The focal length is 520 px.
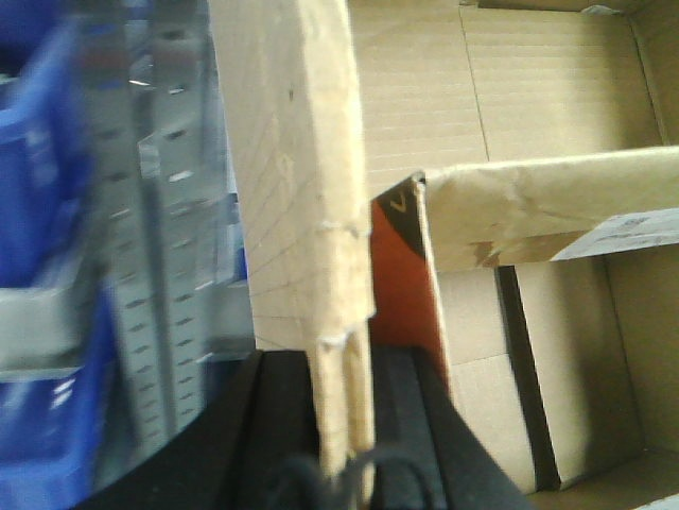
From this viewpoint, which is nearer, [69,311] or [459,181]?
[459,181]

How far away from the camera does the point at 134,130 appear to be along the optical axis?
18.80 inches

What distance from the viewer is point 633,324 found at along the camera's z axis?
0.326 m

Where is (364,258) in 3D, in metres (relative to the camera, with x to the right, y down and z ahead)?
(0.006, 0.004, 0.080)

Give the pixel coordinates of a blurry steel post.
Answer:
[162, 214]

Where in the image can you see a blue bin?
[42, 159]

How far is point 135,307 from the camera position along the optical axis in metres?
0.638

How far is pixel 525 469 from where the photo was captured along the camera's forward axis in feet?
1.000

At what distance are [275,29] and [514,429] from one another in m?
0.287

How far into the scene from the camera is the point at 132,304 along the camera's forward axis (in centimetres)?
63.1

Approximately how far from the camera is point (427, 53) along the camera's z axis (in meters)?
0.329

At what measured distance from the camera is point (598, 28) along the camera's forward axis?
0.369 m

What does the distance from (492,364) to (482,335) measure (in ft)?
0.061

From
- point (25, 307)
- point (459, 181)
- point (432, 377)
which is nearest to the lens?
point (432, 377)

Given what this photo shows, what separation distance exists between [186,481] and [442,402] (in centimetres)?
4.3

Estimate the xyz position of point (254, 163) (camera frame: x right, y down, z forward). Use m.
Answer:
(-0.019, -0.018, 0.137)

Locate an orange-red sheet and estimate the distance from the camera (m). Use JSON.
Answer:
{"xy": [395, 287], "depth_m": 0.143}

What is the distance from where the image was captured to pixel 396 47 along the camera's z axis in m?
0.325

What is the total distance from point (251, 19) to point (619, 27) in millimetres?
361

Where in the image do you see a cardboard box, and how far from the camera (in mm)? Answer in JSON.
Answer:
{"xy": [308, 159], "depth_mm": 82}

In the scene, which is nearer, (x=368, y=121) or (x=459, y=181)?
(x=459, y=181)
